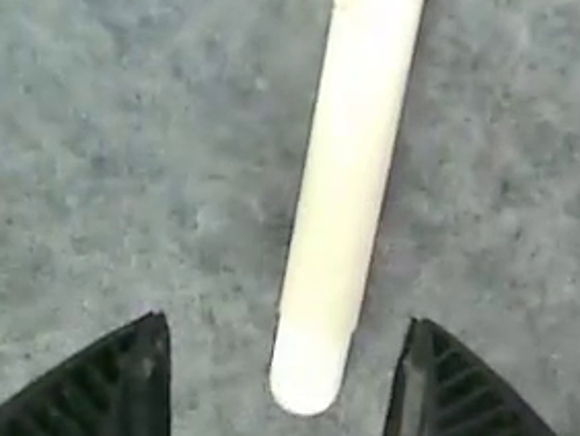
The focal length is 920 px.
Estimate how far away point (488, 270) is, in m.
0.146
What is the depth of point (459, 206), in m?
0.144
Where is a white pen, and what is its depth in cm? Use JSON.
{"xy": [375, 58], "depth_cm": 13.2}
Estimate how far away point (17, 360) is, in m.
0.147
